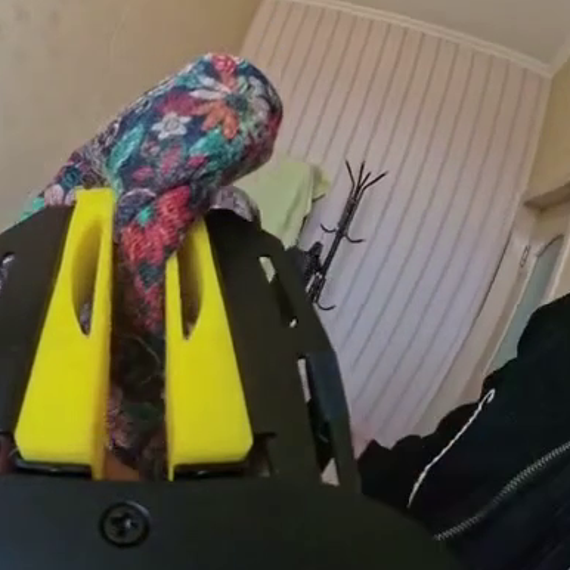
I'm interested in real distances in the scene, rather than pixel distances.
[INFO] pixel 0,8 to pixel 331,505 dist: 179.7 cm
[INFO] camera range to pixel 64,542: 4.6 cm
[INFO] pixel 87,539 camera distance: 4.7 cm
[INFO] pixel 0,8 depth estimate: 106.7 cm
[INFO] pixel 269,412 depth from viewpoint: 7.6 cm
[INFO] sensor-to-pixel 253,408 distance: 7.6 cm
